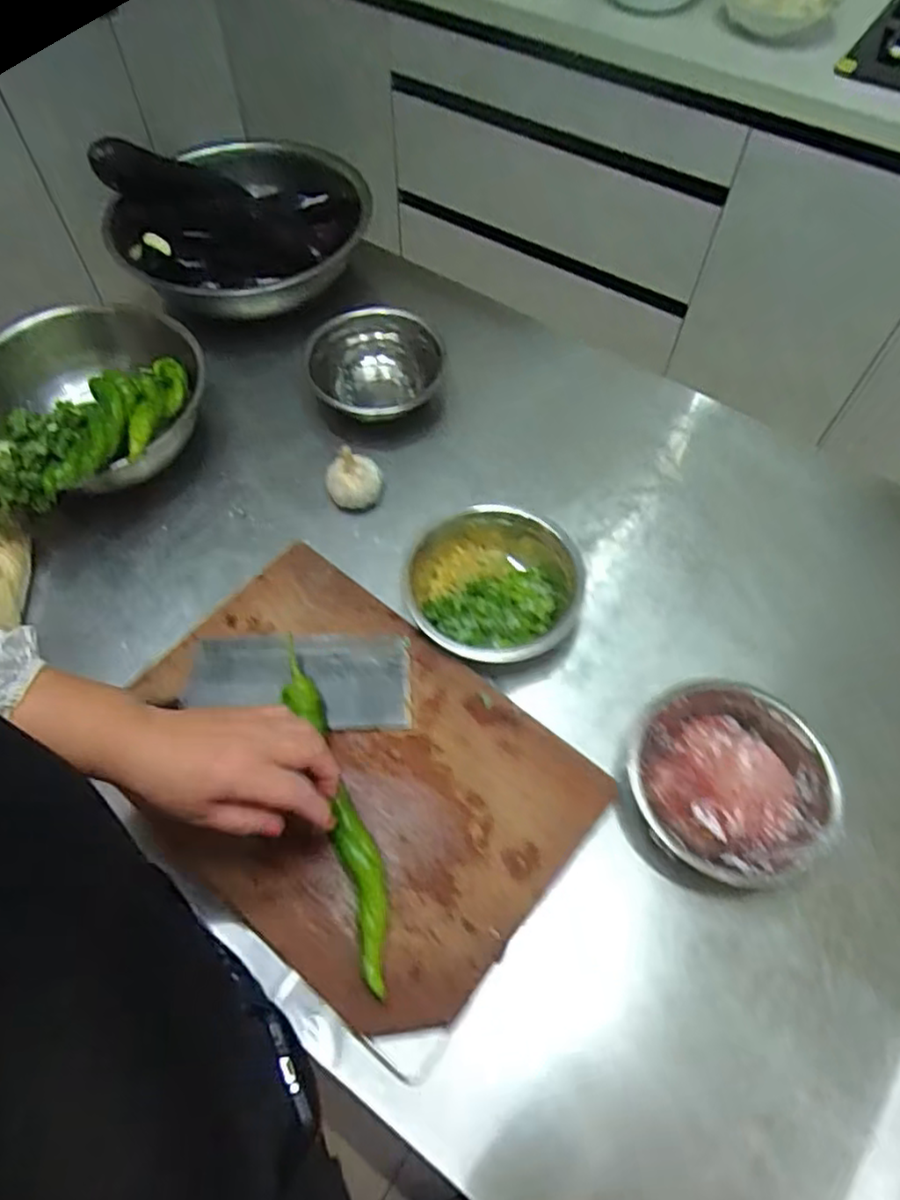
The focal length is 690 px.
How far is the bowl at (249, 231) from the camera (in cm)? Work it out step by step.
Edges: (101, 222), (368, 226)
True size ~ 36.8 cm
Apparent size = sqrt((368 - 101)**2 + (226 - 222)**2) = 267 px
Distance from the camera = focal length * true size / apparent size = 690 * 36.8 / 267 = 95.1 cm
